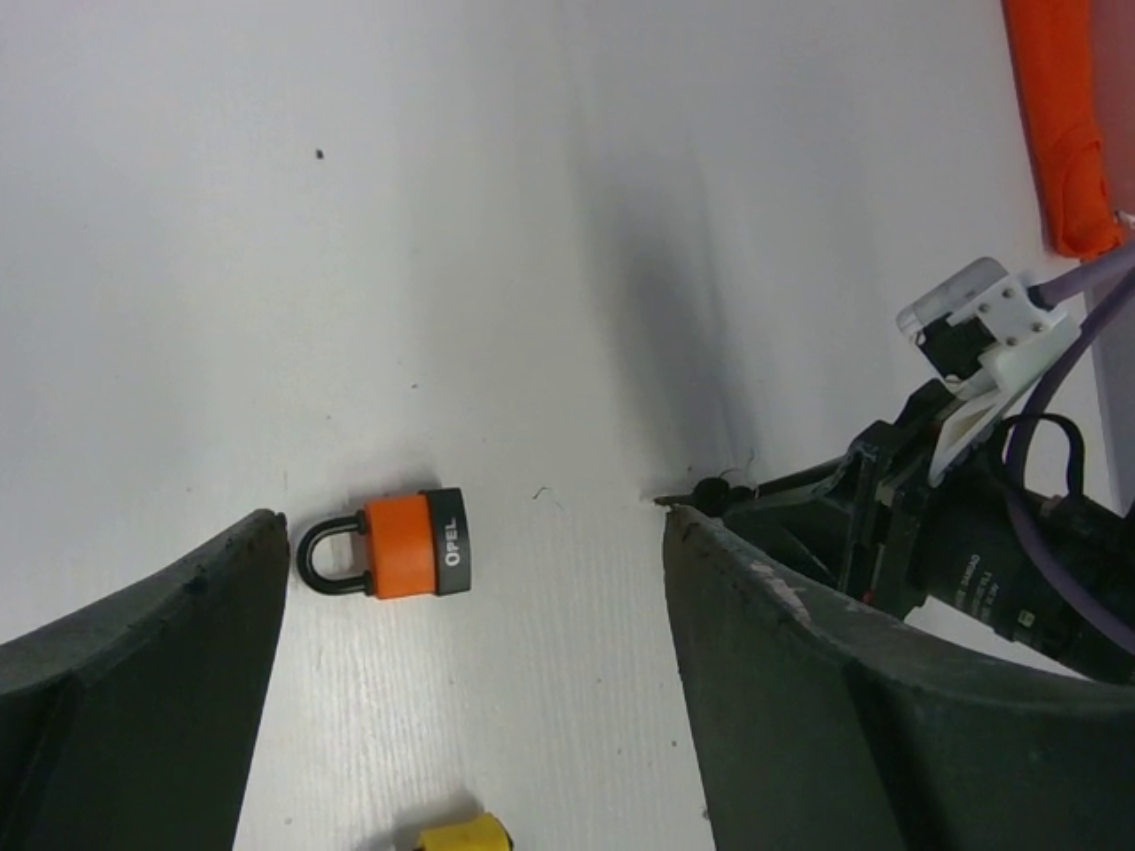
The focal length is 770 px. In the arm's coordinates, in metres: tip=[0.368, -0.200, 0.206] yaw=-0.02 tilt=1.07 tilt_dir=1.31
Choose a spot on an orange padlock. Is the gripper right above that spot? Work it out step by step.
Orange padlock: pixel (412, 527)
Going straight down, the gripper lands at: (290, 530)
Gap right in the picture ≈ 0.047 m
Gap up in the picture ≈ 0.001 m
Picture right, in the arm's axes = (cos(yaw), sin(yaw)) = (cos(-0.02), sin(-0.02)) = (1.000, -0.020)
Picture up, in the arm's axes = (-sin(yaw), cos(yaw)) = (0.020, 1.000)
Move = gap right × picture right + gap up × picture up = 0.047 × (1.000, -0.020) + 0.001 × (0.020, 1.000) = (0.047, 0.000) m
Target = tip + move = (0.368, -0.200) + (0.047, 0.000) = (0.415, -0.200) m
Distance to move = √(0.047² + 0.000²) = 0.047 m
Lined up (within 0.02 m)? 0.047 ≥ 0.02, so no
